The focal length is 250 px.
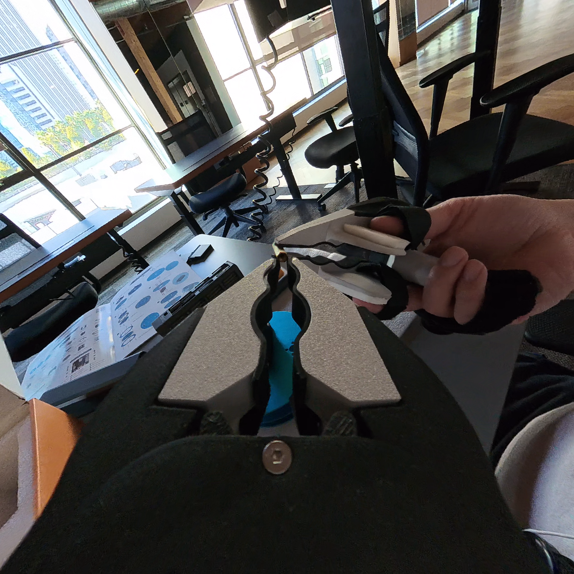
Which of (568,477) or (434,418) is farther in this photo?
(568,477)

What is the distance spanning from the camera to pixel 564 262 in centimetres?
14.6

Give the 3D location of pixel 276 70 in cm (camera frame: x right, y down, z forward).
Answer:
(-17.3, -352.0, 399.7)

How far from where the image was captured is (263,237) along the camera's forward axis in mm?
2151

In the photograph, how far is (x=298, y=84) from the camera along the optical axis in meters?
4.458

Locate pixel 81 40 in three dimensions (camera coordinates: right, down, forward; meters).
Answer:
(-2.079, -2.495, 2.469)

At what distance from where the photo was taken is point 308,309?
0.313 feet

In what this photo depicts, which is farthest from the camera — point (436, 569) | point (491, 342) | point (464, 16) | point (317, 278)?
point (464, 16)

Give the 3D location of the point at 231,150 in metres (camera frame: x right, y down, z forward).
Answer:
(-0.327, -0.807, 1.461)

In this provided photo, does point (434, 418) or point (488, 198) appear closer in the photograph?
point (434, 418)

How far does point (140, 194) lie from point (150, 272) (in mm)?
3209

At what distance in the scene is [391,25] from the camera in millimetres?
4562

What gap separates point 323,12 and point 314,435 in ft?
3.538

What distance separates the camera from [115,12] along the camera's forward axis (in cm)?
219.0

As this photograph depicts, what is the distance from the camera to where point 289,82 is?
432.1cm

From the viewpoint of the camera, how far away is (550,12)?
3.501 meters

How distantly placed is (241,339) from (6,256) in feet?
7.382

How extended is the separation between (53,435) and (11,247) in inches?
77.13

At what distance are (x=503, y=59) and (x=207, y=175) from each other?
395.6cm

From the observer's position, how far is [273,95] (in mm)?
4166

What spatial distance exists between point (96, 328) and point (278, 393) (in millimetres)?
522

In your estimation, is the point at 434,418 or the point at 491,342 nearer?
the point at 434,418

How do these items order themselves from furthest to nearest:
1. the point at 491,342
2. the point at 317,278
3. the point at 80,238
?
the point at 80,238 > the point at 491,342 > the point at 317,278
